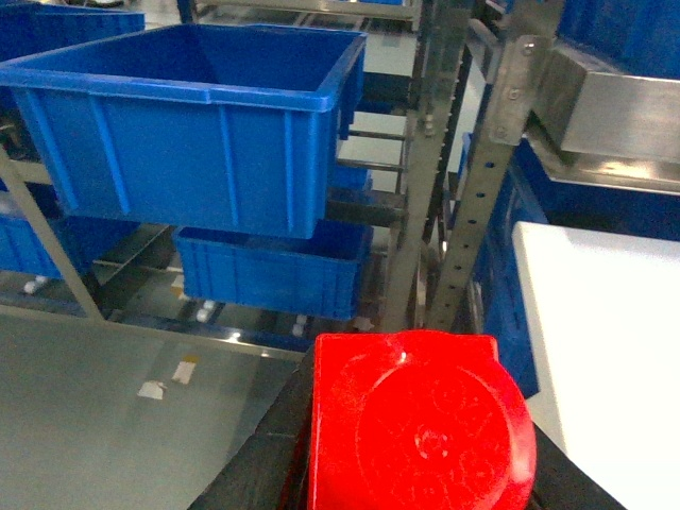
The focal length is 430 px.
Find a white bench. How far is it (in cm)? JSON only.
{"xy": [607, 330], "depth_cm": 39.3}
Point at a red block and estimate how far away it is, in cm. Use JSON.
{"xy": [420, 426], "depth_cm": 6.4}
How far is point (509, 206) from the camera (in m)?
0.771
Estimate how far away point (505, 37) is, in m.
0.481
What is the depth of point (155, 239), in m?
1.174
